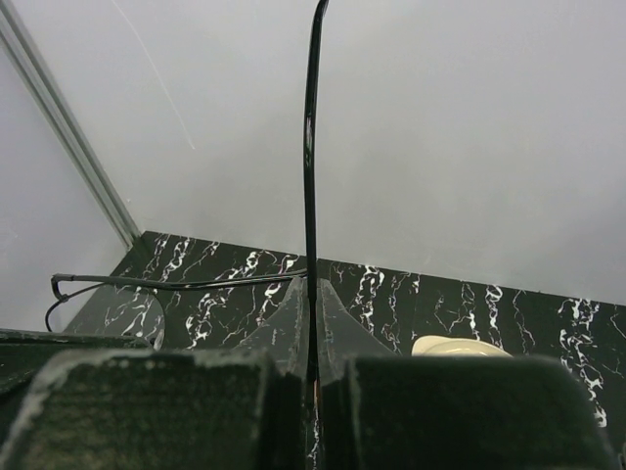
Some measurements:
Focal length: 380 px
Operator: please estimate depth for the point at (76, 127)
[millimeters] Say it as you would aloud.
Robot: Six hundred sixty-two millimetres
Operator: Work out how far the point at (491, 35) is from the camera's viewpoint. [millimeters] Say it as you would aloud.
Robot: Four hundred eleven millimetres
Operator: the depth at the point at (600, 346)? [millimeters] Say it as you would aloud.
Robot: Five hundred eighty-six millimetres
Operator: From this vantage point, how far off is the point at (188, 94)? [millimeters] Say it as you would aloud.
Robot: Five hundred sixty-four millimetres
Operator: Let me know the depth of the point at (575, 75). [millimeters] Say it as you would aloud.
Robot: Four hundred eighteen millimetres
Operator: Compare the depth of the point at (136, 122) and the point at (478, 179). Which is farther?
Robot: The point at (136, 122)
